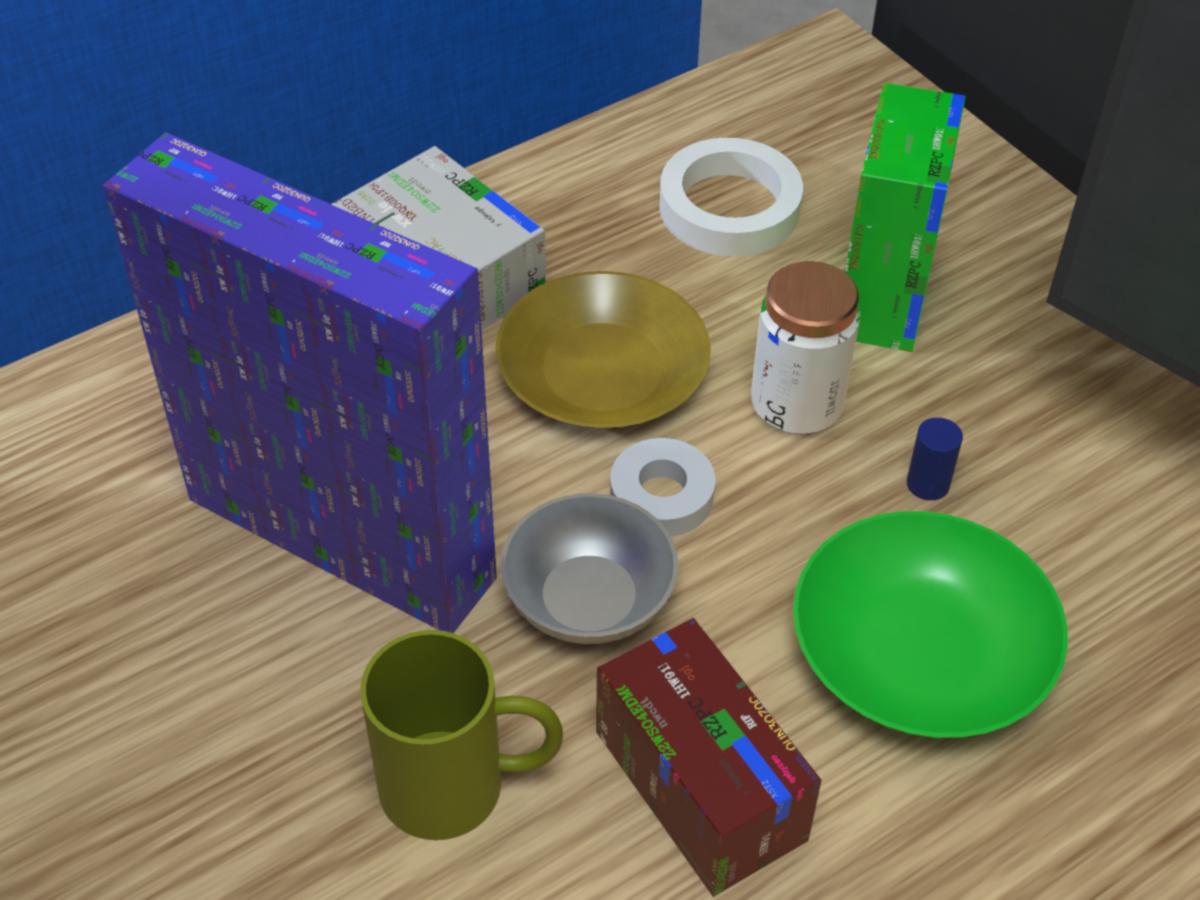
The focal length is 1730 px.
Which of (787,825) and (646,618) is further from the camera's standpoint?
(646,618)

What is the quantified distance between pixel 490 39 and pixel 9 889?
89.8 cm

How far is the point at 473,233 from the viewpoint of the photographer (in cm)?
123.1

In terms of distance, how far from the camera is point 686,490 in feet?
3.726

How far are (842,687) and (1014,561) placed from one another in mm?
144

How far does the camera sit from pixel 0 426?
1.191m

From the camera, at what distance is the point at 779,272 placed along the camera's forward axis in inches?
44.78

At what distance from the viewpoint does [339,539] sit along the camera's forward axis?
1.073 m

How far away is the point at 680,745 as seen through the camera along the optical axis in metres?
0.952

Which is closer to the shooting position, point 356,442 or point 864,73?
point 356,442

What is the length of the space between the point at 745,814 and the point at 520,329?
436 mm

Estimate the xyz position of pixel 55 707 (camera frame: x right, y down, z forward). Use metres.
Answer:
(-0.329, 0.156, 1.047)

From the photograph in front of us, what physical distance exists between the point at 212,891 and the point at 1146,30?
2.299ft

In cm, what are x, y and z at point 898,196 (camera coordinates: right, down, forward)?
(19.6, -16.7, 113.9)

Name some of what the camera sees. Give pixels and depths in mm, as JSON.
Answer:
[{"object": "bowl", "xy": [930, 624], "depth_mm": 1088}, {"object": "cylinder", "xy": [934, 458], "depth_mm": 1123}]

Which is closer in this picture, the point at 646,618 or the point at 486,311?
the point at 646,618

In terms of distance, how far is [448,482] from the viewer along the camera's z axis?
98.1cm

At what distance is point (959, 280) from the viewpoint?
1.292 meters
